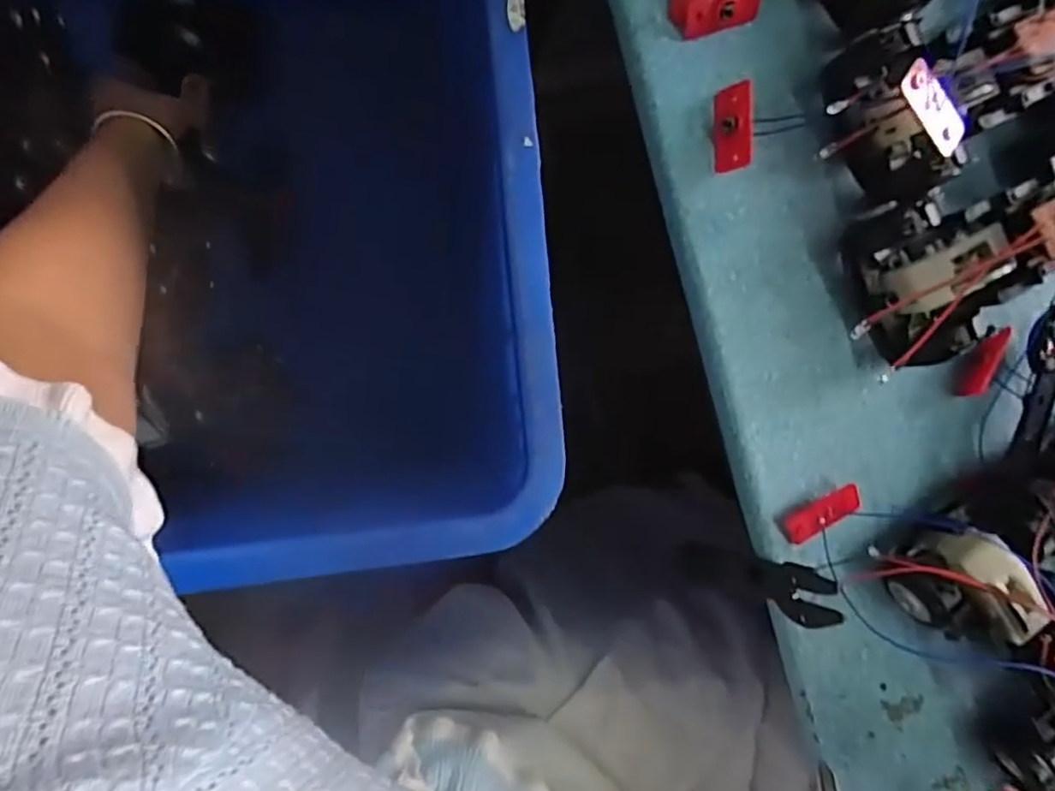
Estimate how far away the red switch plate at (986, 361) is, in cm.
31.0
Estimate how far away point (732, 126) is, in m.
0.279
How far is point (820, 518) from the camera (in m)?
0.295
